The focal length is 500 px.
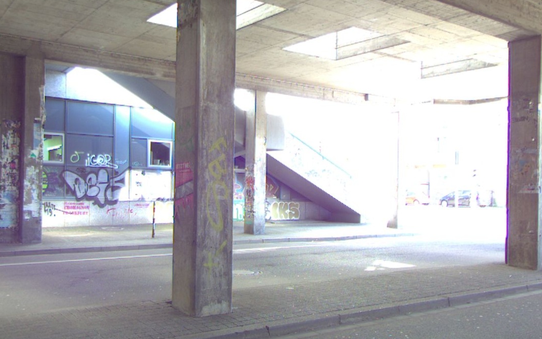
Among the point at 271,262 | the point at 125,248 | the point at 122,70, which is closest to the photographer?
the point at 271,262

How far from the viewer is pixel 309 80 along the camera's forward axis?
17.5m

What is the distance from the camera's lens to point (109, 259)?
9.51 m

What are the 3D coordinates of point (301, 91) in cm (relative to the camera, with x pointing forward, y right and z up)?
(1744, 99, 254)

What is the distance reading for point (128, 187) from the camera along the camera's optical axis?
17066 mm

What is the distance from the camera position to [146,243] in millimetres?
12363

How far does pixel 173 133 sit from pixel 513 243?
7250 mm

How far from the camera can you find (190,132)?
5.16m

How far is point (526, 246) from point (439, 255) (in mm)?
2019

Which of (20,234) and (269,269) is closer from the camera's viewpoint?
(269,269)

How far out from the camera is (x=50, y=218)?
1531 centimetres

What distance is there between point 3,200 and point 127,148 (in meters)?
6.05

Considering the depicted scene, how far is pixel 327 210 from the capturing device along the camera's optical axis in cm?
2319

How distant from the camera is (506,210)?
10.1 meters

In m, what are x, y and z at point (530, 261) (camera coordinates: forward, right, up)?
(9.71, 4.57, -1.59)

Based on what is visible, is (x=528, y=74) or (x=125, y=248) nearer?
(x=528, y=74)

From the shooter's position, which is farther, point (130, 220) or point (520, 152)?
point (130, 220)

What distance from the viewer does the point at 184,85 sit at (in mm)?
5350

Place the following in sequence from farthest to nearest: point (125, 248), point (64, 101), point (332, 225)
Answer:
point (332, 225), point (64, 101), point (125, 248)

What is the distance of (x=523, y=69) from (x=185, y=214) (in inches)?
295

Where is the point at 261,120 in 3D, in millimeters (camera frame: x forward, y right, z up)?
(16269, -345, 1506)

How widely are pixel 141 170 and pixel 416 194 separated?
135 ft

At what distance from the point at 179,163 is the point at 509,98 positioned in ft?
23.7
